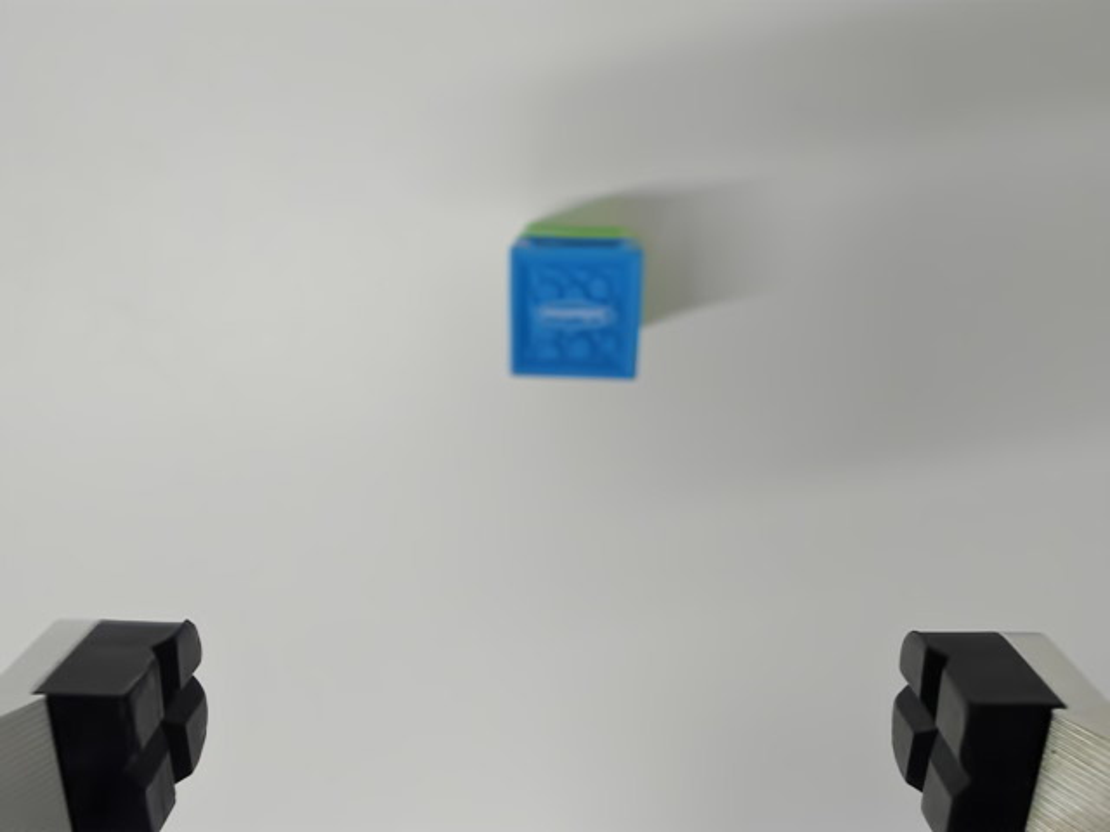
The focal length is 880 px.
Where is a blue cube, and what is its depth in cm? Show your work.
Location: (576, 281)
Edge pixels: (512, 303), (640, 303)
Apparent size = 640 − 512 = 128 px
Real size ≈ 5.2 cm
Depth = focal length × real size ÷ apparent size = 880 × 5.2 ÷ 128 = 35.8 cm
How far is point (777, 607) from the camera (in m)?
0.512
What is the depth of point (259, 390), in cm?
48.3
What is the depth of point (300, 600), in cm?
51.8
